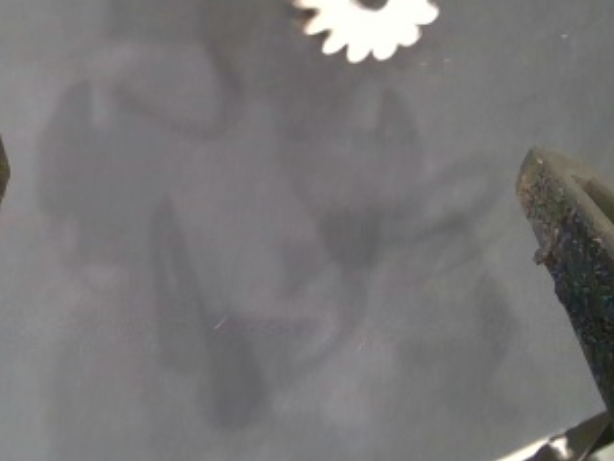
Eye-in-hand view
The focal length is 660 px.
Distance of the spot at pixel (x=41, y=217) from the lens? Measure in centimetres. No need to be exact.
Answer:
22 cm.
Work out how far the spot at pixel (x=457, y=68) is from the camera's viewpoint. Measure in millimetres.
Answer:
231 mm.
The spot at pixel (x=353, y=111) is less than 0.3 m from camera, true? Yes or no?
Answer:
Yes.
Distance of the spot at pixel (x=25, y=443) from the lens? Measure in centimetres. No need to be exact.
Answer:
26 cm.
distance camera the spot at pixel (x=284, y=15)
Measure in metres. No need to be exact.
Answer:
0.21 m.
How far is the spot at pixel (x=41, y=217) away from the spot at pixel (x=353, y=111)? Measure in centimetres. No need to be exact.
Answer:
12 cm.
